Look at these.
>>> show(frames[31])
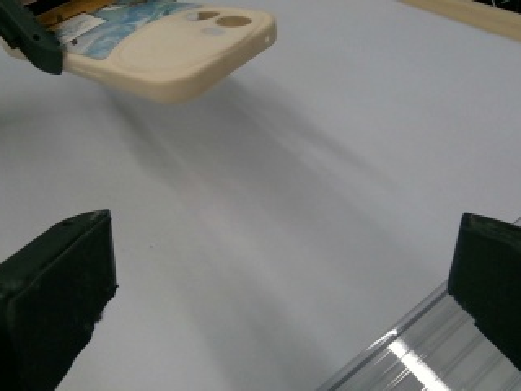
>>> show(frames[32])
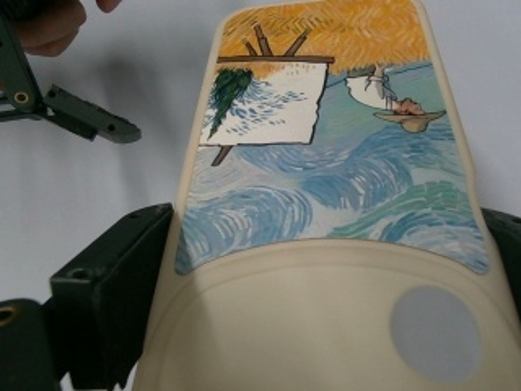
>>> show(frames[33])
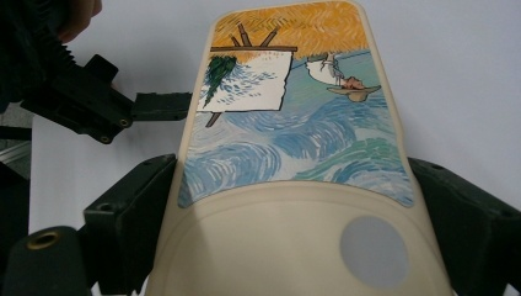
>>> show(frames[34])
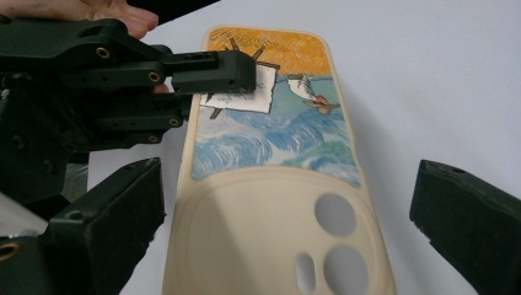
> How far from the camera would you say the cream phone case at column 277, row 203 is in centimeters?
11.2
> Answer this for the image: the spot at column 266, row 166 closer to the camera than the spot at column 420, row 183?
no
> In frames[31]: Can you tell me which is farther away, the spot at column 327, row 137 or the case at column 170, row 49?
spot at column 327, row 137
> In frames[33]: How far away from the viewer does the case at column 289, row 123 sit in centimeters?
9.0
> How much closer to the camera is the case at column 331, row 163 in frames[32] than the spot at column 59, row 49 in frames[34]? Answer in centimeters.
3.0
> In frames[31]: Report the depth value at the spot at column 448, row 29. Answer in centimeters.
35.6
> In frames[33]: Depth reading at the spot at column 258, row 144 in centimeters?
8.7
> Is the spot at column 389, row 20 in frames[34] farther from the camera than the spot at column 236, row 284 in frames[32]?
yes
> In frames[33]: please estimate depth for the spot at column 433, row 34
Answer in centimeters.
23.2
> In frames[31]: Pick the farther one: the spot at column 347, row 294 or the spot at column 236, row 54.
spot at column 347, row 294
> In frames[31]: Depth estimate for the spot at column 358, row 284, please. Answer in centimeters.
20.0
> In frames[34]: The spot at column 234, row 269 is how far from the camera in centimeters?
9.8
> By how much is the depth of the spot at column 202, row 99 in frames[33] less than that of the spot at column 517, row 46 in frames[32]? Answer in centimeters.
11.6
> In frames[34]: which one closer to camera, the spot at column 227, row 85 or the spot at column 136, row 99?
spot at column 227, row 85
